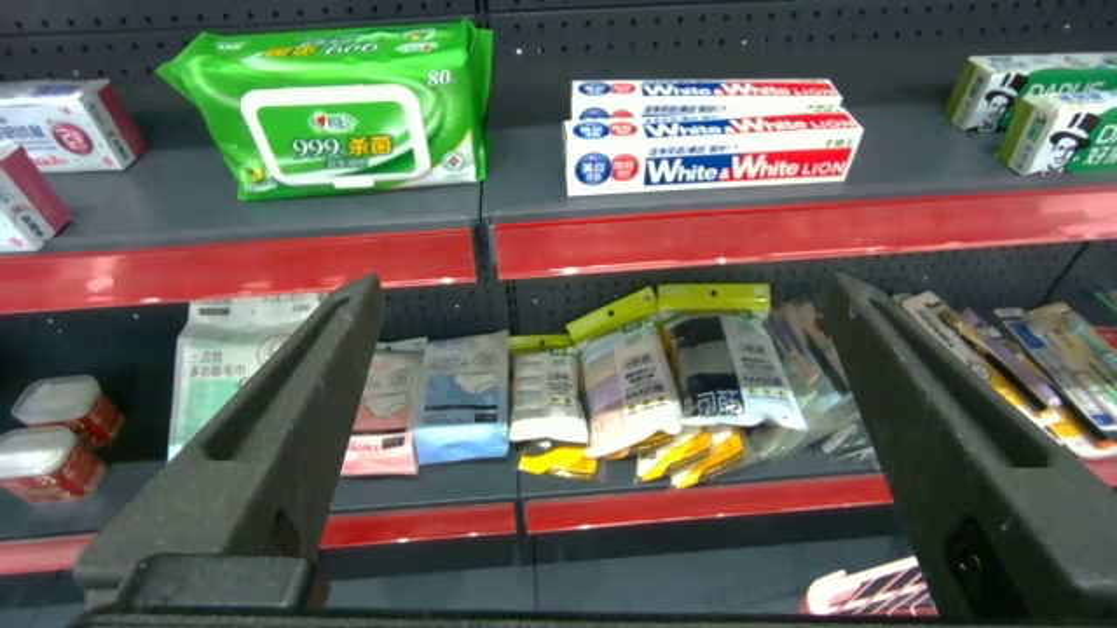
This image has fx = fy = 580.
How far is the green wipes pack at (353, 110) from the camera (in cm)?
37.4
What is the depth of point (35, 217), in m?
0.384
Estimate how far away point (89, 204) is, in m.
0.423
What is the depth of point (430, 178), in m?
0.418
